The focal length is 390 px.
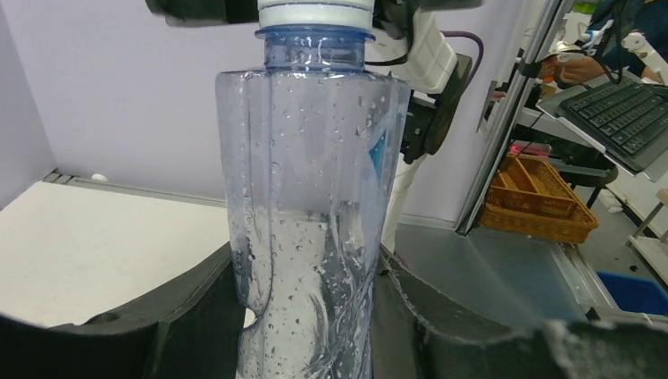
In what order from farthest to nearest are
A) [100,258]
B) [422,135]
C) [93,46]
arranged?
[93,46] → [100,258] → [422,135]

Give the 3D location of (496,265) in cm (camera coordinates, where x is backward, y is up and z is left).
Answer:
(-86.7, -17.1, -36.1)

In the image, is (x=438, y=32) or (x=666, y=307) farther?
(x=666, y=307)

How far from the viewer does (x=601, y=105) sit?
24.57 inches

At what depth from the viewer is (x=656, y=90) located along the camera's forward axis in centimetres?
74.6

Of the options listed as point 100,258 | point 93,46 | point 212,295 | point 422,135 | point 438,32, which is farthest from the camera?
point 93,46

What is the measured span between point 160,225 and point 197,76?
331mm

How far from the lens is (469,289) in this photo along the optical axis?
0.80 metres

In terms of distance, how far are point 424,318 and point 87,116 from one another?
101.8cm

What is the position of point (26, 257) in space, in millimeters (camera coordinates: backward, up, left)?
(-704, -130, 587)

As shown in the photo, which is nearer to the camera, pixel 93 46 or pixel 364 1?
pixel 364 1

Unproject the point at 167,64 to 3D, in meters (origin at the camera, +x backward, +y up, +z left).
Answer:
(-0.802, 0.260, 0.349)

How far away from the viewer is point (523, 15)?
0.72m

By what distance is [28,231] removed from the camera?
757mm

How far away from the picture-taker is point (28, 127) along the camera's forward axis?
85.1cm

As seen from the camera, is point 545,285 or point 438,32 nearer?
point 438,32

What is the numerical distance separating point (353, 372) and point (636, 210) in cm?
323.2

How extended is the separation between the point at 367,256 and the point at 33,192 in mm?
1027

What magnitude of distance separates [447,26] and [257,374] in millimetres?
766

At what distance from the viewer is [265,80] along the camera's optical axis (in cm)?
8.6

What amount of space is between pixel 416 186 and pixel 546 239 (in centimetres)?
35.5

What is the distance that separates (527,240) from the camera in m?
0.95

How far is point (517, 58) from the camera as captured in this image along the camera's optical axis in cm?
76.2
